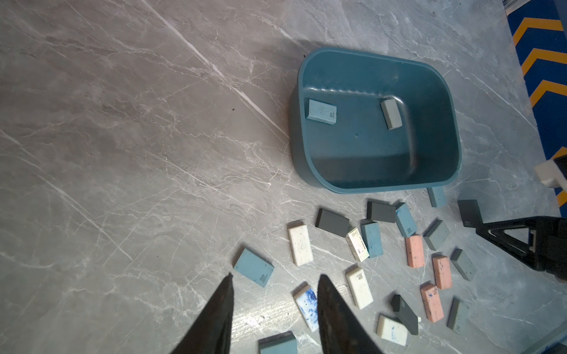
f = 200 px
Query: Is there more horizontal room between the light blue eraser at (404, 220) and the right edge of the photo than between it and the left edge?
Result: no
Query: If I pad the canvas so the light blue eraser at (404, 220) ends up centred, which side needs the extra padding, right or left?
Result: right
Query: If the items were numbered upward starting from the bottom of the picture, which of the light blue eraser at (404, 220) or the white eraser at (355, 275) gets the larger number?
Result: the light blue eraser
